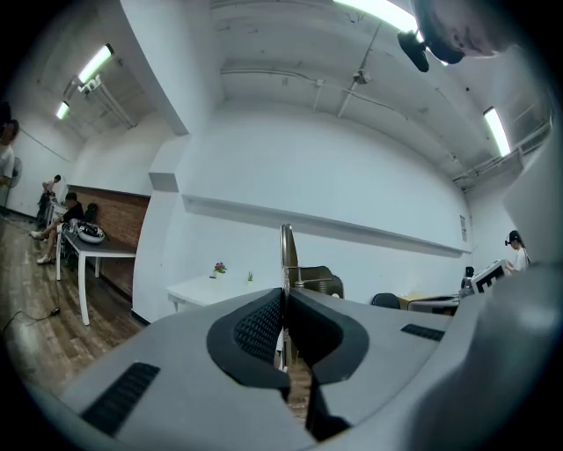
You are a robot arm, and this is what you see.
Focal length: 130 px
Operator: Between the surface at (203, 196) and the surface at (376, 162), what's closest to the camera?
Robot: surface at (203, 196)
Operator: What distance is the surface at (208, 198) from the camera at? [metres] No need to be exact.
Robot: 1.2
Operator: In this picture, how far from the camera is the surface at (351, 225)? [metres] No need to be exact.
Robot: 1.4
